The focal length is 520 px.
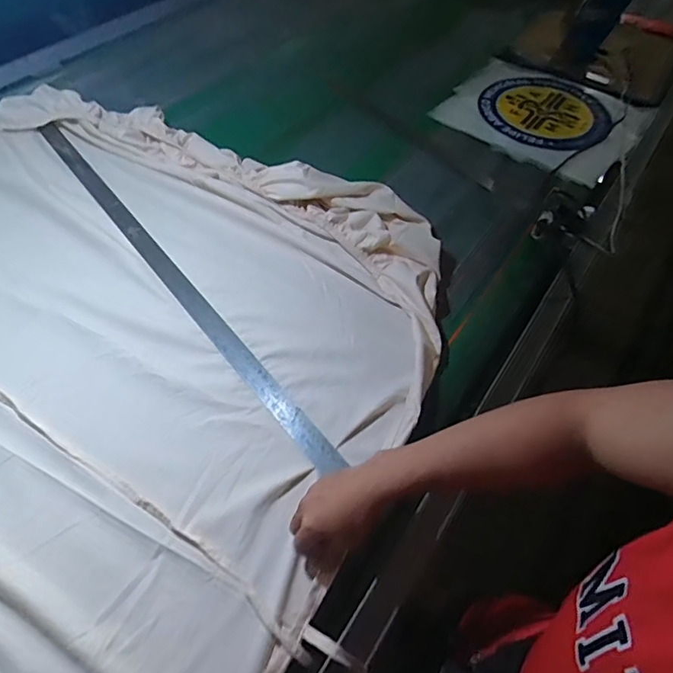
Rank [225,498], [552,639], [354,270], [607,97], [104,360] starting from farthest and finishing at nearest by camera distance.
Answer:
1. [607,97]
2. [354,270]
3. [104,360]
4. [225,498]
5. [552,639]

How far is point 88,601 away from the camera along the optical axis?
558 mm

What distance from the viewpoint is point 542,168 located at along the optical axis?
3.517 feet

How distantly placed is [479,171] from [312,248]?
1.313 ft

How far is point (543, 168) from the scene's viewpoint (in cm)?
107.2

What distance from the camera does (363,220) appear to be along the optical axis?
86.4cm

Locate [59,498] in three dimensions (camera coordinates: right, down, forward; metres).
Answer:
(-0.328, 0.191, 0.627)

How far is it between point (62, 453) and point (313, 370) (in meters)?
0.336

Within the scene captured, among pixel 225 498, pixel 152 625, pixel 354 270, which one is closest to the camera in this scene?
pixel 152 625

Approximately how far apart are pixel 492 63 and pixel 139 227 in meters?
0.942

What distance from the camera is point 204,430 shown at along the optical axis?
0.685m

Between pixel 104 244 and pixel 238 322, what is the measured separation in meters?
0.280

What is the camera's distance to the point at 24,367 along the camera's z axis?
0.730 metres

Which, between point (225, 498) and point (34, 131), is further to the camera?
point (34, 131)

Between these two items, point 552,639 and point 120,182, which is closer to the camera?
point 552,639

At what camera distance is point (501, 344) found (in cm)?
85.1

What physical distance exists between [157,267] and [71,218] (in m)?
0.189

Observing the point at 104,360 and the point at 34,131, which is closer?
the point at 104,360

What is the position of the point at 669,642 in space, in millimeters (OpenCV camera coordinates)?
(170, 156, 266)

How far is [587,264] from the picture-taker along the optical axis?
941 millimetres

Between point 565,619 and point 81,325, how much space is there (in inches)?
27.58

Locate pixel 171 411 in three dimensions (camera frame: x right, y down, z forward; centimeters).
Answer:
(-21.9, 9.9, 70.0)

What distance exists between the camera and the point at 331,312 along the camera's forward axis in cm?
80.3
